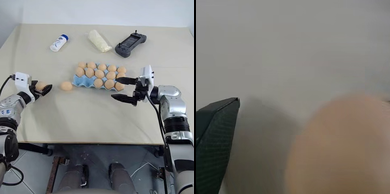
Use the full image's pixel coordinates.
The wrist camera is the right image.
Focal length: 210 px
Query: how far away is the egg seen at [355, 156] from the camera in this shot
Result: 6.3cm
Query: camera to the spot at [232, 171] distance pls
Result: 8.3cm
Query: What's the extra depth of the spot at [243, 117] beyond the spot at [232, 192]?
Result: 2.3cm
